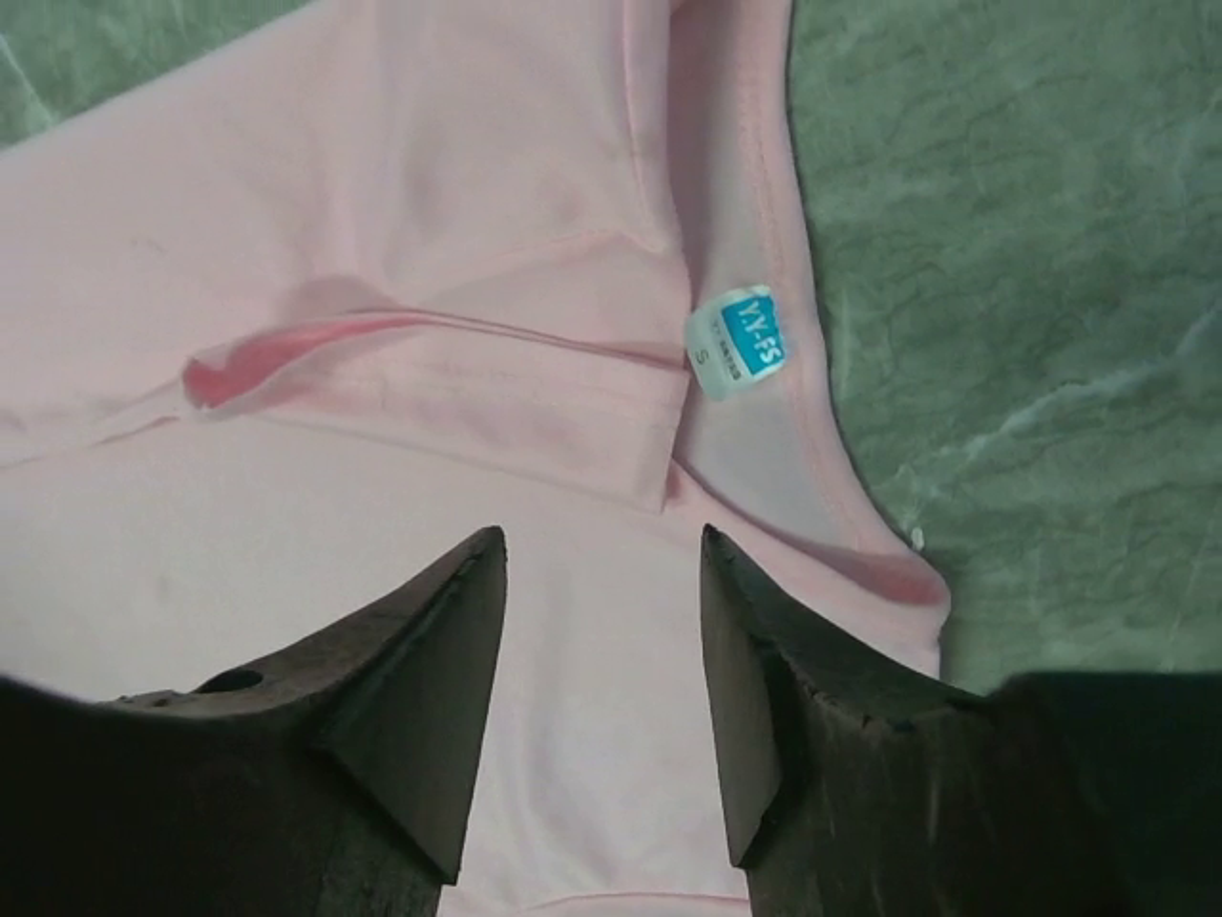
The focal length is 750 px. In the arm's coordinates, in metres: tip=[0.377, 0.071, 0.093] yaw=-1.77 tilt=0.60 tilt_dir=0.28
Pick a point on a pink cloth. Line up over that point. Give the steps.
Pink cloth: pixel (396, 247)
Where the gripper would land: (693, 426)
Gap right in the image ~ -0.094 m
Gap up in the image ~ 0.049 m
Image right, in the arm's axes = (cos(yaw), sin(yaw)) = (cos(-1.77), sin(-1.77)) = (-0.198, -0.980)
Image up, in the arm's axes = (-sin(yaw), cos(yaw)) = (0.980, -0.198)
Move = gap right * image right + gap up * image up = -0.094 * (-0.198, -0.980) + 0.049 * (0.980, -0.198) = (0.067, 0.082) m
Target = tip + move = (0.377, 0.071) + (0.067, 0.082) = (0.444, 0.153) m
Distance to move = sqrt(0.067**2 + 0.082**2) = 0.106 m
Lined up before moving (within 0.02 m)? 0.106 >= 0.02, so no
